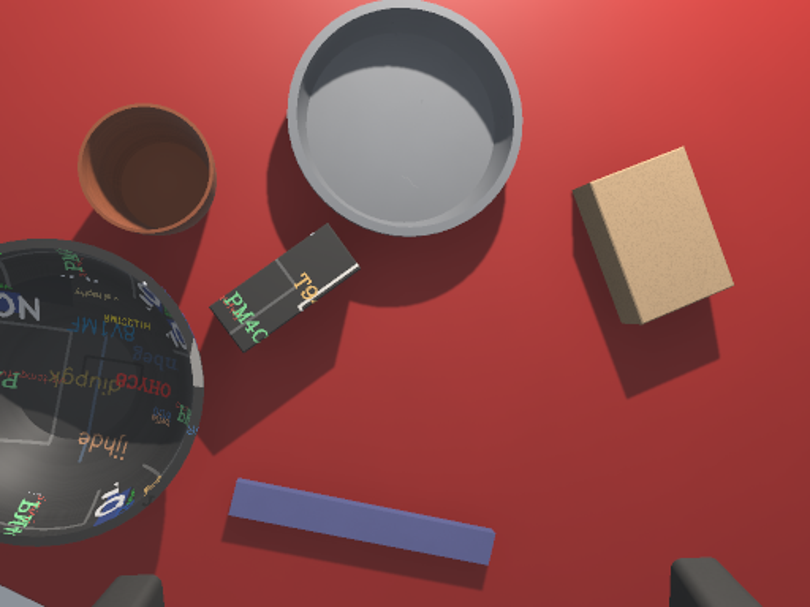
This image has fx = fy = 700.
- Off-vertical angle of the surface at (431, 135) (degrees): 90 degrees
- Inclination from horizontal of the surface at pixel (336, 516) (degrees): 0 degrees
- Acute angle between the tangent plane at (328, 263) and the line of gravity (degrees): 90 degrees
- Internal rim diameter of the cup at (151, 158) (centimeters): 6.0 centimeters
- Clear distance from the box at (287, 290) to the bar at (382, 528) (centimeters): 7.3 centimeters
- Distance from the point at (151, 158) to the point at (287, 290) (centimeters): 10.9 centimeters
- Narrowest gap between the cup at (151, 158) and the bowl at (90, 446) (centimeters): 1.3 centimeters
